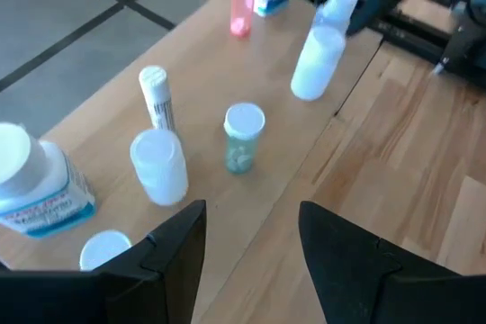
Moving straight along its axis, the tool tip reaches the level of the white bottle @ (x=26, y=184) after 46 millimetres.
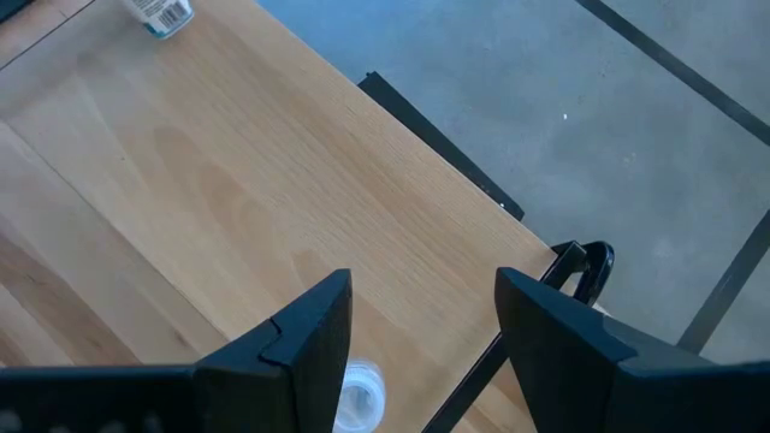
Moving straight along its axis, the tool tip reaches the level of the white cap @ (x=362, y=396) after 59 millimetres.
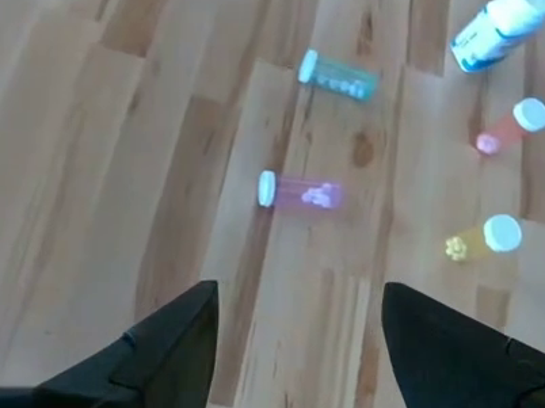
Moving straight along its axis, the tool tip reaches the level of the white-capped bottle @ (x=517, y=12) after 303 millimetres.
